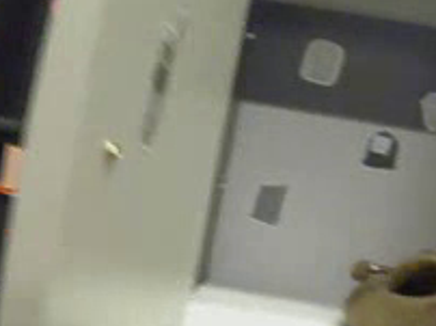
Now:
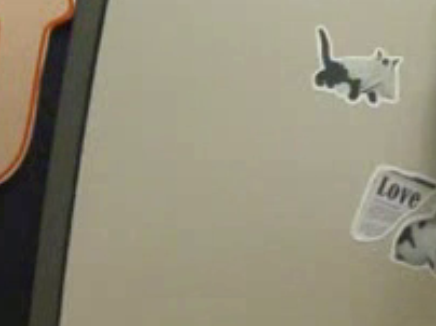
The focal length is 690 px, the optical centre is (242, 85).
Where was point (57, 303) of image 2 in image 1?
hidden
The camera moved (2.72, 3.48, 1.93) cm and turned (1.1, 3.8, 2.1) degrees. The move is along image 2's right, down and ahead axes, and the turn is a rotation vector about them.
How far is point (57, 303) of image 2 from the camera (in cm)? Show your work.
Match in image 1: hidden, so can't triangulate
Depth ≈ 38.8 cm
